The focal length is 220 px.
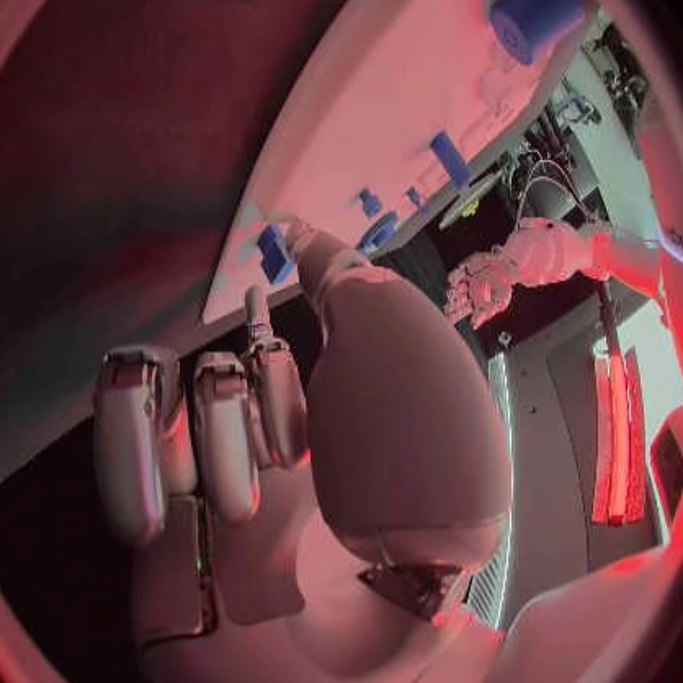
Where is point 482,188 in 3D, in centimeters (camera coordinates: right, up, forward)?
(99.5, 81.9, 121.1)

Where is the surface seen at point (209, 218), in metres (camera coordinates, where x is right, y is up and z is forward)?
(-0.066, 0.051, 0.092)

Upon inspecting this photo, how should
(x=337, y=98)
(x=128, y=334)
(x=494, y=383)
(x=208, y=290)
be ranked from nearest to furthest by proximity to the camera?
(x=337, y=98), (x=128, y=334), (x=208, y=290), (x=494, y=383)

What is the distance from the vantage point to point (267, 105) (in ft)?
0.211

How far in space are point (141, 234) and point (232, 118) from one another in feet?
0.183

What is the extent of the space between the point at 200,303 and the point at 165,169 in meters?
0.107

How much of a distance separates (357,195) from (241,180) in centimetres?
8.1

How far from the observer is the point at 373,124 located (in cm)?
8.4

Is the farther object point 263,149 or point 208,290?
point 208,290

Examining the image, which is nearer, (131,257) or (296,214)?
(131,257)

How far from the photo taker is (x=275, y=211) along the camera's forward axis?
9.5 centimetres

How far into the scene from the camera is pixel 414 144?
0.124 m

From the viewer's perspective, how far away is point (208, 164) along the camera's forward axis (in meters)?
0.067

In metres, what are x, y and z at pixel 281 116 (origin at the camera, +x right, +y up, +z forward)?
(-0.023, 0.075, 0.070)

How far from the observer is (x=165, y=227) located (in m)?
0.074

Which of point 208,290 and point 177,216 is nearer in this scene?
point 177,216

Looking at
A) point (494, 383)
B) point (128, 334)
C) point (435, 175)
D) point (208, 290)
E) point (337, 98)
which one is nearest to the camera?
point (337, 98)

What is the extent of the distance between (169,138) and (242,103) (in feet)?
0.094

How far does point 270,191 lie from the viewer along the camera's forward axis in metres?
0.089

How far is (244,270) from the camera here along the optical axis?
0.149m

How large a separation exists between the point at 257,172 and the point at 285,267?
0.046 meters

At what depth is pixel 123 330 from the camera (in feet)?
0.313

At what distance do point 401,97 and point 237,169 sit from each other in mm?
81
